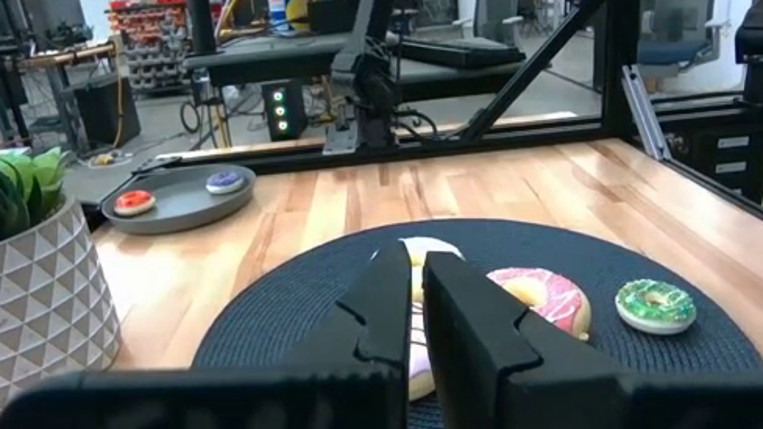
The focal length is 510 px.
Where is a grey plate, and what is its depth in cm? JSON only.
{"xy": [188, 209], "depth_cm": 65.0}
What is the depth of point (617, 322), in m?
0.37
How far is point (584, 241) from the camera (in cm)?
49.0
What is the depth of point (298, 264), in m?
0.50
